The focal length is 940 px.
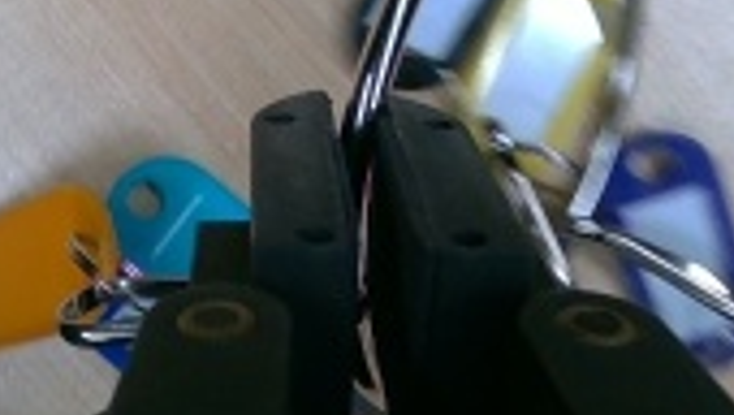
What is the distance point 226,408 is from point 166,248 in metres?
0.105

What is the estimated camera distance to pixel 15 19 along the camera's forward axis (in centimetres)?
15.5

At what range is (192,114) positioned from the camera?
164 millimetres

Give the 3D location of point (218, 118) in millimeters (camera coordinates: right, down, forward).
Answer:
(-27, -16, 165)

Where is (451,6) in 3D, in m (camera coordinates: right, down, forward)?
(0.014, -0.035, 0.164)

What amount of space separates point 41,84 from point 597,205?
102 mm

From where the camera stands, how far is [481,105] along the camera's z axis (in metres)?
0.168

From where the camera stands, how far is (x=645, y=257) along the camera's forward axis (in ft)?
0.586

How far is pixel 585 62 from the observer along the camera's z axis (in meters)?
0.170

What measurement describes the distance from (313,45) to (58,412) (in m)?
0.082

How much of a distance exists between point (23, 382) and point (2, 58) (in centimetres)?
5.9

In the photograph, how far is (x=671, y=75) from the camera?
17.7cm

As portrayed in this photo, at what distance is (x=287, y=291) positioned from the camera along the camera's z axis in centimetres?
8.0

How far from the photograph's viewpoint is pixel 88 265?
159 mm

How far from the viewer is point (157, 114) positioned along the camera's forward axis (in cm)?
16.3

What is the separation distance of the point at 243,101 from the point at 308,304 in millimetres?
91

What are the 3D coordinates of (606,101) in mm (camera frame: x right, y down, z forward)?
(43, -19, 173)

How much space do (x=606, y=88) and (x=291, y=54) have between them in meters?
0.057

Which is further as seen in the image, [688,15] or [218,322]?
[688,15]
